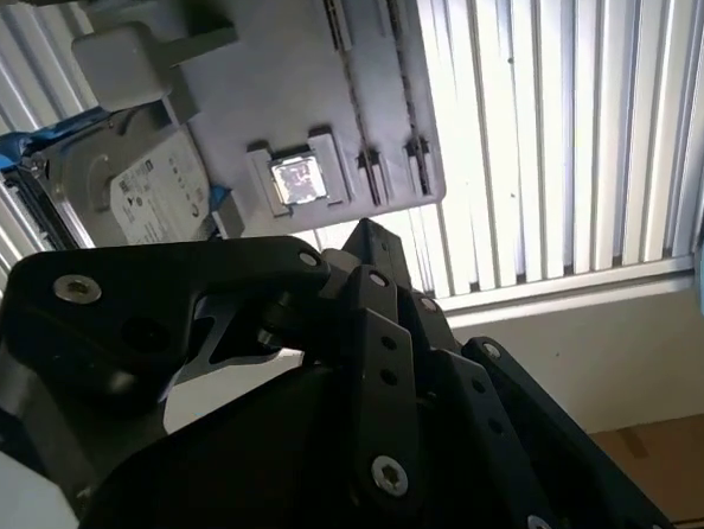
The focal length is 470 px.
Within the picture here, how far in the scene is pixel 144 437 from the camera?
2.71 inches

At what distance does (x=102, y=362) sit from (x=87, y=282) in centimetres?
1.7

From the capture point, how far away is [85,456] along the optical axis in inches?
2.45

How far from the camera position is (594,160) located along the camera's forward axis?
347 millimetres

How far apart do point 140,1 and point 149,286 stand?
10.89 inches

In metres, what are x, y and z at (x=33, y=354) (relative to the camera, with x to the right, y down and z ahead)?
(-0.045, 0.013, 0.066)

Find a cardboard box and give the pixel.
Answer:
(679, 467)

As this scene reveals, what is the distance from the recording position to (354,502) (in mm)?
59

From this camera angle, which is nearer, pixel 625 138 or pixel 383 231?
pixel 383 231

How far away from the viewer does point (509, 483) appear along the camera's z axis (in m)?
0.07

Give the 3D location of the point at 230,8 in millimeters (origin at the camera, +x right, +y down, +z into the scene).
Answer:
(-77, -162, 294)

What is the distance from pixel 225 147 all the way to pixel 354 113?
9.7 centimetres

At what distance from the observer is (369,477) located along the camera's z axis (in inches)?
2.41

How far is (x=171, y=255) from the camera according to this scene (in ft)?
0.30

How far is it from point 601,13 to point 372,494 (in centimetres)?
34.0

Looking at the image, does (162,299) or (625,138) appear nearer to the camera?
(162,299)

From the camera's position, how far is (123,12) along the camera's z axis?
29.8 cm

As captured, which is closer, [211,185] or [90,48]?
[90,48]
